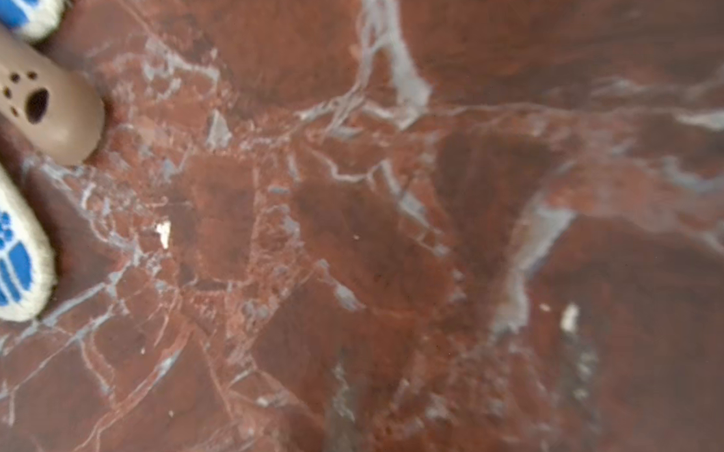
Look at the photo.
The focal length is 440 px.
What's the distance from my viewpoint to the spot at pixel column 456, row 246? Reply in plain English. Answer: The depth of the spot at pixel column 456, row 246 is 0.106 m.
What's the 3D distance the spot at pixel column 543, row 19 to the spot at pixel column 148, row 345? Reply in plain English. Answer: The straight-line distance between the spot at pixel column 543, row 19 and the spot at pixel column 148, row 345 is 0.122 m.
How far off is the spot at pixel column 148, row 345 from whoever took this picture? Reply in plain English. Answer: The spot at pixel column 148, row 345 sits 0.113 m from the camera.
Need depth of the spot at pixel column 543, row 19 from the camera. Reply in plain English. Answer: Measured from the camera, the spot at pixel column 543, row 19 is 0.109 m away.
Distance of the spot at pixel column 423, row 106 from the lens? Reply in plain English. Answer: The depth of the spot at pixel column 423, row 106 is 0.110 m.
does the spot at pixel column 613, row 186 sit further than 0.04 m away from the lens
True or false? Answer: True.
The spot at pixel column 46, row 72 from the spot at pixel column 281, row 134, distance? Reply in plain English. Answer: The segment joining the spot at pixel column 46, row 72 and the spot at pixel column 281, row 134 has a length of 0.062 m.
